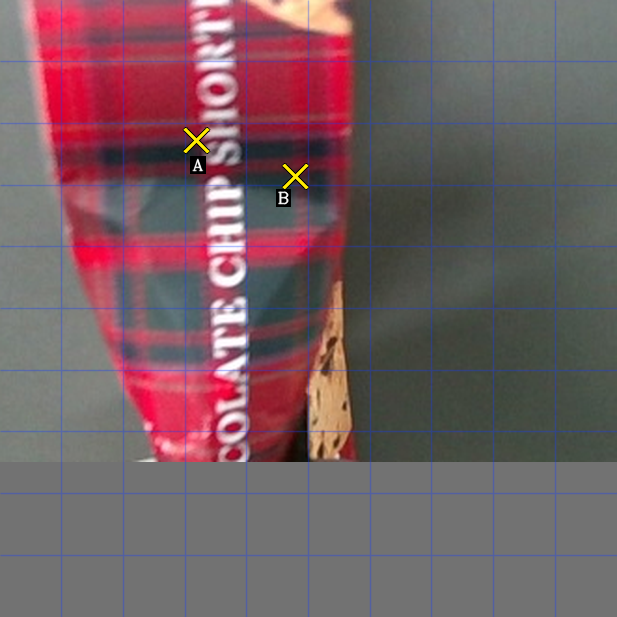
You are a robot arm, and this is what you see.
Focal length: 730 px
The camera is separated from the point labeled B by 8.4 cm.
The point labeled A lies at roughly 8.2 cm from the camera.
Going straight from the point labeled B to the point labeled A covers 1.2 cm.
